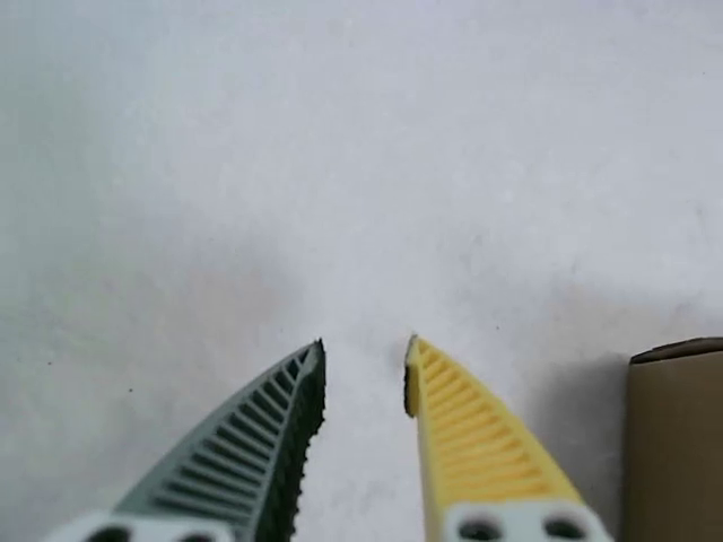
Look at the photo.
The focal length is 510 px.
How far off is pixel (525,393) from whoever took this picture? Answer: 193 millimeters
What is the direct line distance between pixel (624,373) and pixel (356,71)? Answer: 165 millimeters
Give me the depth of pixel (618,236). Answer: 214 millimeters
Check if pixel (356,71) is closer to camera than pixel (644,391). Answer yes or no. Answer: no
